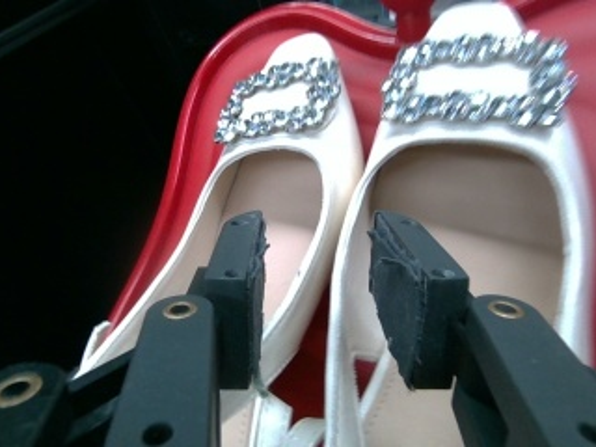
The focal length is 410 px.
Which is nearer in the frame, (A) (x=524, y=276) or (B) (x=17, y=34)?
(A) (x=524, y=276)

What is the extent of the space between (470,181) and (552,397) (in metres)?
0.125

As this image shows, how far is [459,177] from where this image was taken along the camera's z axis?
0.169m

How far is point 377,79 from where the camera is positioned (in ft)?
0.685

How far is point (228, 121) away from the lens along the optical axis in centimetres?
18.4

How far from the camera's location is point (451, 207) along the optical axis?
0.171 meters

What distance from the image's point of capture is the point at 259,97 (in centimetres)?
18.4

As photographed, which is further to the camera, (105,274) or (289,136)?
(105,274)

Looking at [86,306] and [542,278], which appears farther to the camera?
[86,306]

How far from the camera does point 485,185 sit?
16.6 cm

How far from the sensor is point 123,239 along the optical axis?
1133 mm

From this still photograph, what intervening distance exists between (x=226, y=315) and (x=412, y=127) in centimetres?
11.7

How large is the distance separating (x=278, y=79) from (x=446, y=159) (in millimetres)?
80

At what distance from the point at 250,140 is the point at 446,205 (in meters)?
0.089

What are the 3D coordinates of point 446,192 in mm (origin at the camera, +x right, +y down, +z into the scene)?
(62, -13, 171)

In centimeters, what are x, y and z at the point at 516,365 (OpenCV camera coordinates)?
(3.2, 2.1, 6.0)

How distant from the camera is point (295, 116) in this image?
171 millimetres
